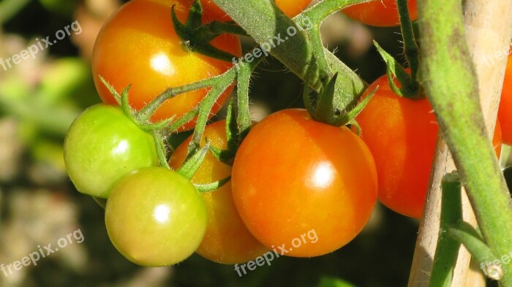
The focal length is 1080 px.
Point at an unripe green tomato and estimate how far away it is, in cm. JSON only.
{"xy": [156, 217], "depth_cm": 20.8}
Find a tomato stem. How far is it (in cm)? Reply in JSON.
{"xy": [408, 35], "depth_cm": 21.0}
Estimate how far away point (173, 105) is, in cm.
22.5
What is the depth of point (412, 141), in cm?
21.2
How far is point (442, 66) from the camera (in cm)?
16.6
